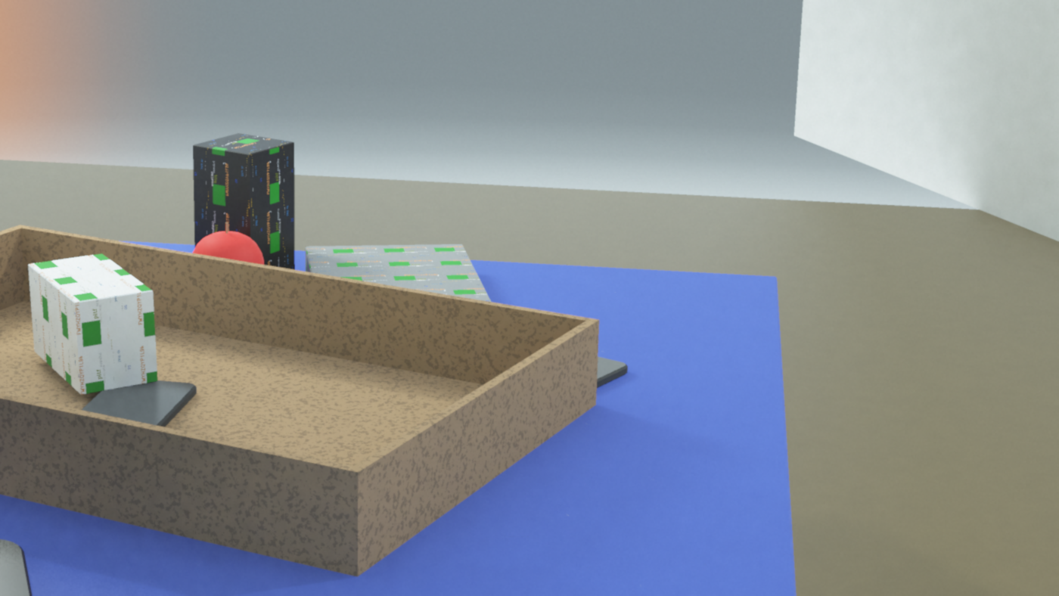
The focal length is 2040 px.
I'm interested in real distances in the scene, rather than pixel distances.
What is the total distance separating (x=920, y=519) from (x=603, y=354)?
2114 mm

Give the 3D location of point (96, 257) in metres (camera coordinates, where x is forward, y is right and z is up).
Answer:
(1.769, -0.376, 0.035)

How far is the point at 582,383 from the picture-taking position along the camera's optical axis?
66.11 inches

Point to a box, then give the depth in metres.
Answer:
[93,323], 1.660 metres

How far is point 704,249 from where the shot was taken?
5.676 m

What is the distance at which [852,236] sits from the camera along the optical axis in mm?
5862

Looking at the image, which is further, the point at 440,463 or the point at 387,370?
the point at 387,370

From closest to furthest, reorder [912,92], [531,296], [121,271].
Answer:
[121,271]
[531,296]
[912,92]

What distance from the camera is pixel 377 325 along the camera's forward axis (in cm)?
178.0

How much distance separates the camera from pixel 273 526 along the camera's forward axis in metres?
1.387

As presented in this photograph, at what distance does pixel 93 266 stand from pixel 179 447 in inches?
15.17

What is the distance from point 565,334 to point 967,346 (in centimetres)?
338.6

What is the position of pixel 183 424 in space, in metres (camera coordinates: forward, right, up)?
(1.631, -0.277, -0.101)

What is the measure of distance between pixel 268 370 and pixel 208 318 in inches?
4.68

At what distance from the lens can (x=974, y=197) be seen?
6240 millimetres

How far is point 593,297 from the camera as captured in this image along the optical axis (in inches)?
79.64

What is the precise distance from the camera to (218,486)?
4.589 ft

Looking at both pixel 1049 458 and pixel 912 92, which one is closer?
pixel 1049 458
